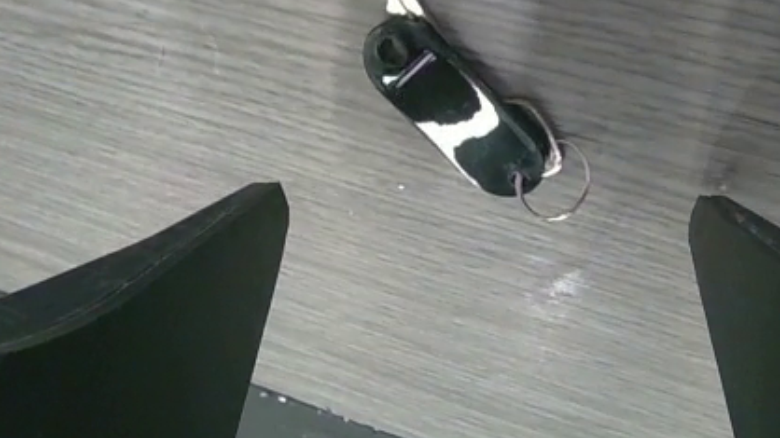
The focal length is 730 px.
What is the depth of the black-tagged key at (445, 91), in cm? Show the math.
Actual span ≈ 4.9 cm
Edge pixels: (378, 24), (538, 183)
Span in pixels = √((538 − 378)² + (183 − 24)²) = 226 px
Depth = focal length × actual span ÷ span in pixels = 730 × 4.9 ÷ 226 = 15.8 cm
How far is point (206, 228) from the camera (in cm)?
11.5
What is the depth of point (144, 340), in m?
0.09
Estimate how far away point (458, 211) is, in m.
0.18
